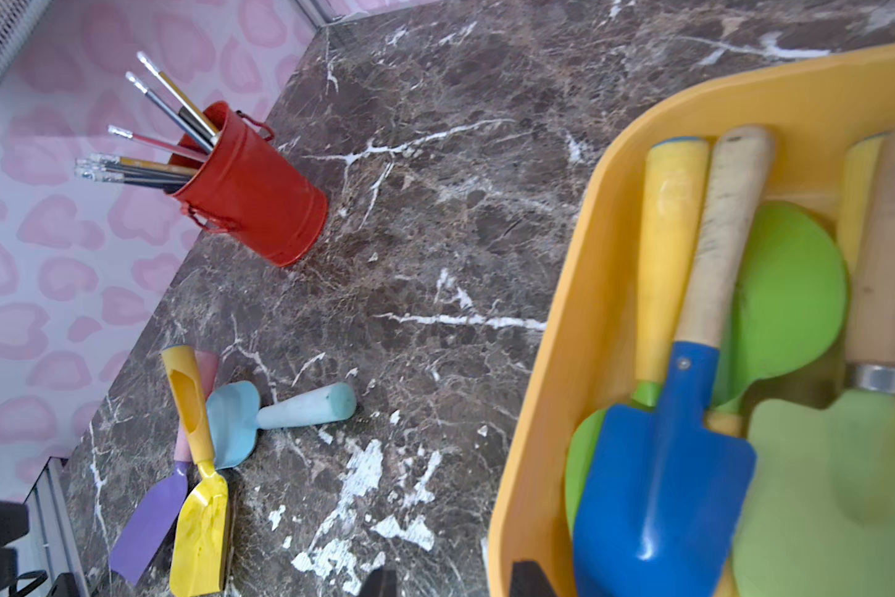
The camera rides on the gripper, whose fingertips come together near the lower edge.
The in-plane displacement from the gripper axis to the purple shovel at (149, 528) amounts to 27.3cm left and 21.5cm down.
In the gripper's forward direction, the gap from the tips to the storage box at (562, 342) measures 10.6cm.
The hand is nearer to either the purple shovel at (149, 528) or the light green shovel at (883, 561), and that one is the light green shovel.
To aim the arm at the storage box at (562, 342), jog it 5.2cm right and 1.0cm up.
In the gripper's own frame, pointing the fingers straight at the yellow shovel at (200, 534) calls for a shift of 21.7cm left and 20.8cm down.
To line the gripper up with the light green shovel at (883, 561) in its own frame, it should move 14.3cm right and 2.9cm down.
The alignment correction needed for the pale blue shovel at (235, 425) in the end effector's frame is 19.4cm left and 13.6cm down.
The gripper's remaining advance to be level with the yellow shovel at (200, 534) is 19.7cm.
